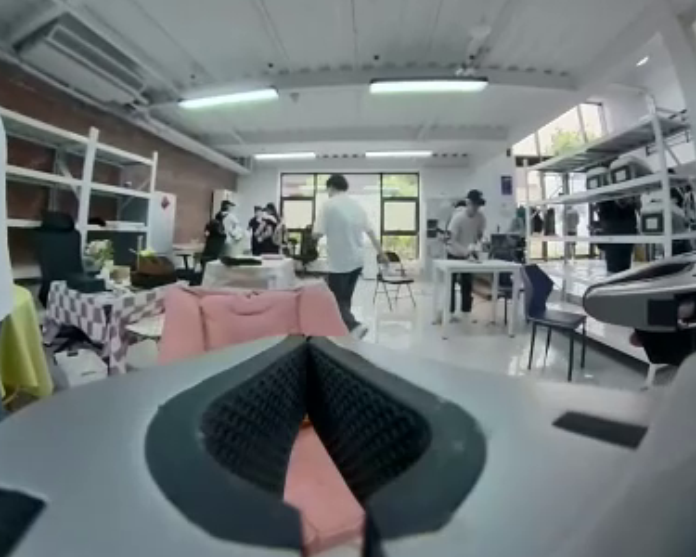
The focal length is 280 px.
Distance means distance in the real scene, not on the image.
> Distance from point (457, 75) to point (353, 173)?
3.11 metres
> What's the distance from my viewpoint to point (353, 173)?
5.15 metres
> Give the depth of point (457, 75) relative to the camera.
2.21 metres
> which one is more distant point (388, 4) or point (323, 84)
point (323, 84)
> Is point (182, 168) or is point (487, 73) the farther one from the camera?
point (182, 168)
